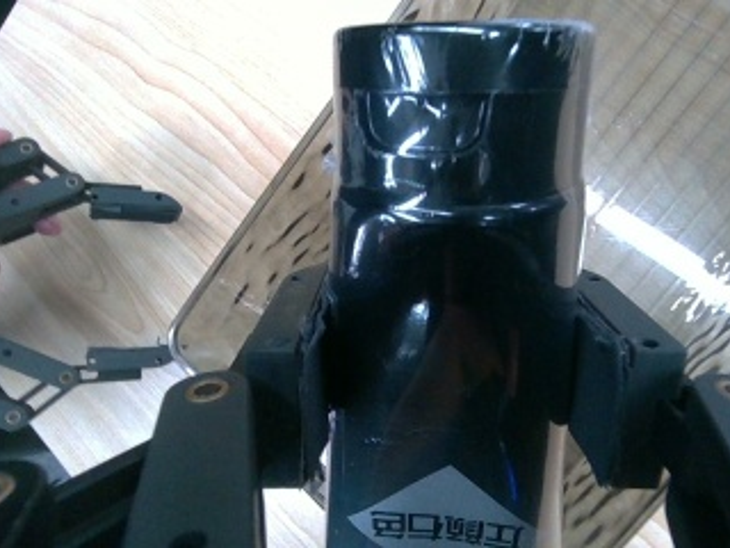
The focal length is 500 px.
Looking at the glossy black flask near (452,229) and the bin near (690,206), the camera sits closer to the glossy black flask.
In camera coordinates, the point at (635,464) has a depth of 7.1 cm.
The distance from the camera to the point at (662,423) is 6.8 cm.
